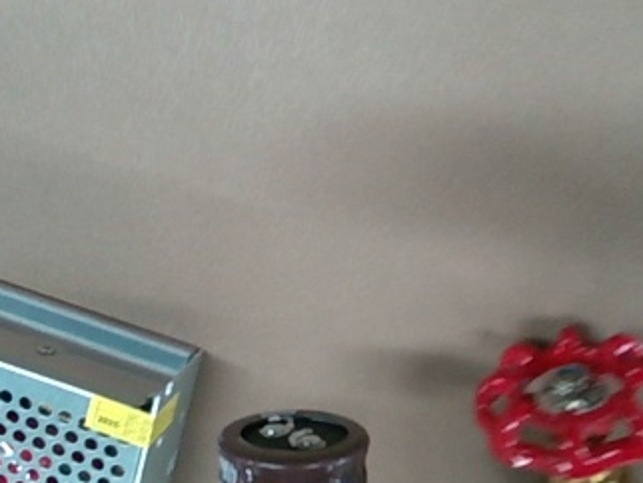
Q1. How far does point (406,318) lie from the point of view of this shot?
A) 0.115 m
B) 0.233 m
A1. B)

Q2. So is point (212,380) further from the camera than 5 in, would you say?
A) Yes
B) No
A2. A)

